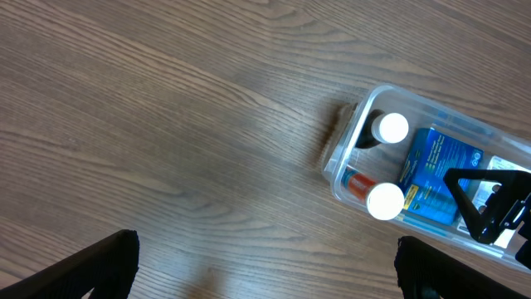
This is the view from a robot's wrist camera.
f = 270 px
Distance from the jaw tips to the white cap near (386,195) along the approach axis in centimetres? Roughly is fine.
About 13 cm along the axis.

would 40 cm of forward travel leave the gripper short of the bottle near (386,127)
no

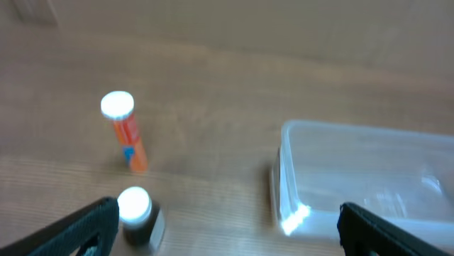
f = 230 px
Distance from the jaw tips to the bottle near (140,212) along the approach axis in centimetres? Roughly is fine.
About 8 cm along the axis.

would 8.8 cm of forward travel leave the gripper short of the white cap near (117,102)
yes

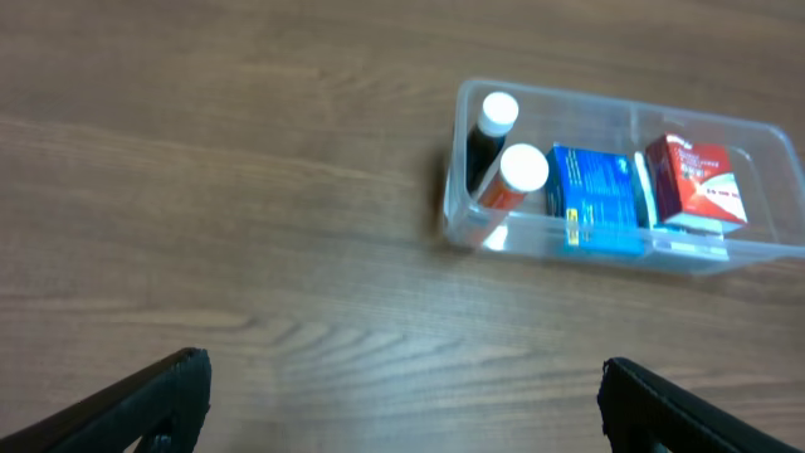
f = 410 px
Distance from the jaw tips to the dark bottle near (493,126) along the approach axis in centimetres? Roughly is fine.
About 26 cm along the axis.

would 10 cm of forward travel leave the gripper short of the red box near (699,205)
yes

